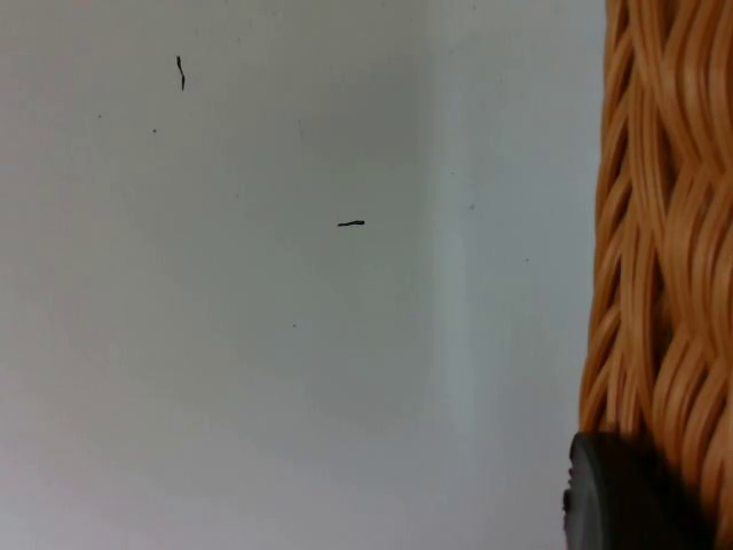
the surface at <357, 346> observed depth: 36 centimeters
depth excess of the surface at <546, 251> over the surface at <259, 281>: 6 centimeters
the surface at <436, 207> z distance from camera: 36 centimeters
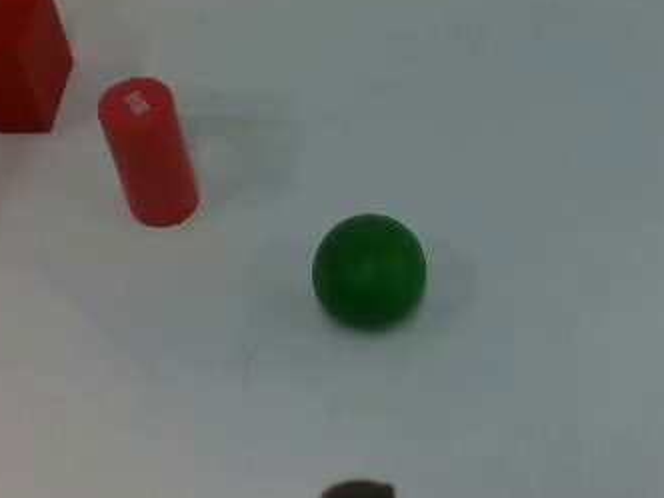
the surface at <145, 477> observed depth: 44 centimeters
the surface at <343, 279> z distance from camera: 46 centimeters
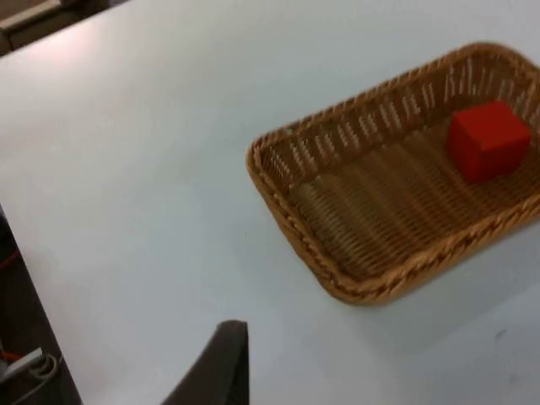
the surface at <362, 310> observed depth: 45 centimeters
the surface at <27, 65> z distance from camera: 70 centimeters
